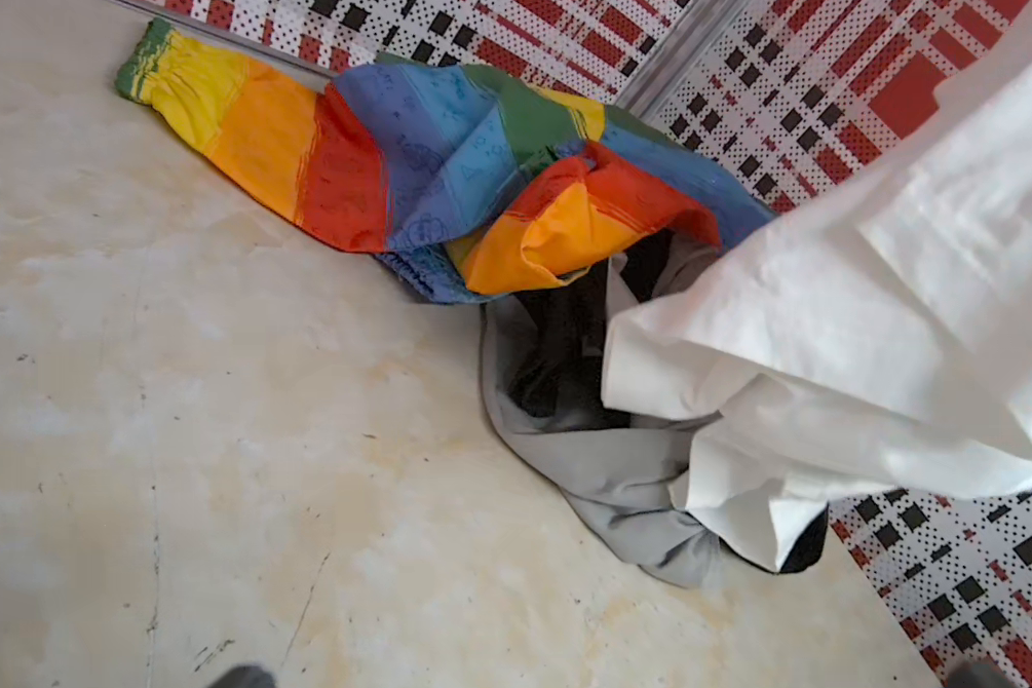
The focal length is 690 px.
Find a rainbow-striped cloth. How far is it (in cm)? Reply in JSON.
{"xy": [454, 169], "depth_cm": 45.5}
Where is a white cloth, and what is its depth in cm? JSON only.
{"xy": [919, 340], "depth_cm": 29.9}
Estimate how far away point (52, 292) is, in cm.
30.1
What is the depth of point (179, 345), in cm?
32.8
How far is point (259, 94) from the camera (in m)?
0.492
